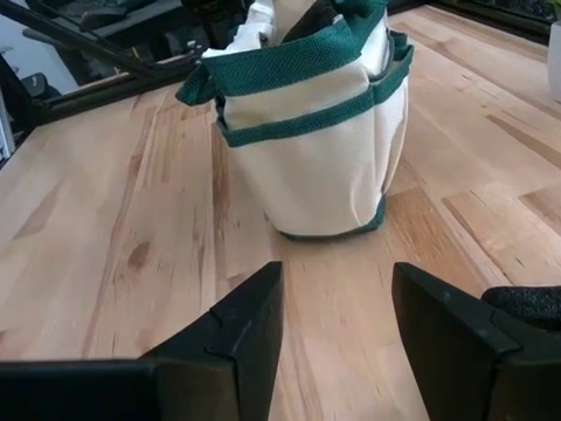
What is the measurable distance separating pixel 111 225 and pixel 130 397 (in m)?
0.38

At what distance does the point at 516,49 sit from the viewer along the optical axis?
43.4 centimetres

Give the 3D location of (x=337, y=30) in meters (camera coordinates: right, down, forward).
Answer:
(0.028, -0.089, 0.187)

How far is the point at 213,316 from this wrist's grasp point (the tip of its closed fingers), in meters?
0.05

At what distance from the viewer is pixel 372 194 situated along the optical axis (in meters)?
0.24

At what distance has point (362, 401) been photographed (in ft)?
0.61

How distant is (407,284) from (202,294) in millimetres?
207

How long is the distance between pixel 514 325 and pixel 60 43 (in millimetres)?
786

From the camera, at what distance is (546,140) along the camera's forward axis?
0.29 m

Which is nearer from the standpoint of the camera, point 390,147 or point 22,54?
point 390,147

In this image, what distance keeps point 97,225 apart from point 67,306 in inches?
4.08

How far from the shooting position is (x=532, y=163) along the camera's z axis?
0.28m

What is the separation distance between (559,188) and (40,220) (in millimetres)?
493

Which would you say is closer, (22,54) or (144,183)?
(144,183)

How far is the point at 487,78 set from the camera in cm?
39.8

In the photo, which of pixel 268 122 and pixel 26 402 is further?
pixel 268 122

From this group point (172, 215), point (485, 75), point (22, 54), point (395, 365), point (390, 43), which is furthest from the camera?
point (22, 54)

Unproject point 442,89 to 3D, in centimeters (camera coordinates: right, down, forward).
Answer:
(18.0, -13.4, 40.7)

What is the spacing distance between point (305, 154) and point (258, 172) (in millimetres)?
32

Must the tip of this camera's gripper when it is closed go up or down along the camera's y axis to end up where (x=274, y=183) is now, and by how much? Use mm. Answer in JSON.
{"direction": "up", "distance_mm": 36}

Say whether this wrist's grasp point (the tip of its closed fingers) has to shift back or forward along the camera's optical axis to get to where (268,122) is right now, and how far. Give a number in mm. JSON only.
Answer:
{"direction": "forward", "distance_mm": 101}

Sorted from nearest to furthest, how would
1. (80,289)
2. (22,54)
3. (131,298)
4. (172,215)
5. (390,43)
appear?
(390,43)
(131,298)
(80,289)
(172,215)
(22,54)

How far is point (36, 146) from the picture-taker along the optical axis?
62.4 centimetres

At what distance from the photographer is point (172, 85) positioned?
0.68 meters

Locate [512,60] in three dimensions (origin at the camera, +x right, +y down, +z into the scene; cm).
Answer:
(26.7, -17.3, 41.5)

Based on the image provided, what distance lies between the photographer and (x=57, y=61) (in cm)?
245.7

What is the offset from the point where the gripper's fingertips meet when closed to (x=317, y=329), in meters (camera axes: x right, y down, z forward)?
(0.003, 0.051, 0.116)
